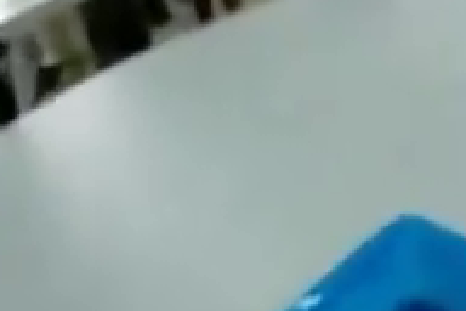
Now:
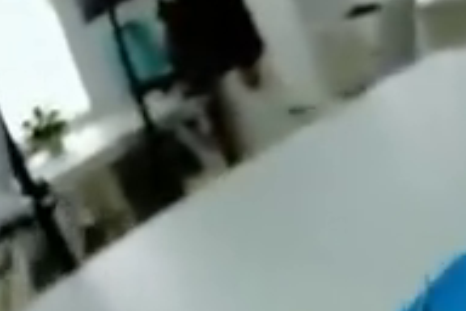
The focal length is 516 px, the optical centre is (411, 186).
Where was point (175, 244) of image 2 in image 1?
[104, 113]
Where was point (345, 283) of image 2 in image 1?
[269, 201]
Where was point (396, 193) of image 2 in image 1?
[351, 99]
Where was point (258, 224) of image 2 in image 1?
[193, 106]
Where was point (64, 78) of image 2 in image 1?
out of view
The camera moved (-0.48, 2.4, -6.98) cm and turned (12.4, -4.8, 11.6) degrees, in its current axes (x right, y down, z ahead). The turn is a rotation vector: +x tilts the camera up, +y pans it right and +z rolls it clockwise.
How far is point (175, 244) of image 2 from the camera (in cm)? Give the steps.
Match in image 1: (104, 113)
Lens distortion: too large to triangulate
Estimated depth ≈ 60.9 cm
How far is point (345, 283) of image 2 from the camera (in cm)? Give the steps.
Match in image 1: (269, 201)
Lens distortion: small
Without the rotation = (269, 201) rotated by (-12.4, 4.8, -11.6) degrees = (328, 338)
Disparity in y = 338 − 283 = 55 px
Pixels from centre = 338 − 186 = 152 px
Depth = (focal length × move down − pixels from centre × move ahead) / disparity = (516 × 2.4 − 152 × (-6.98)) / 55 = (1238.4 − (-1060.96)) / 55 = 2299.36 / 55 = 41.8 cm
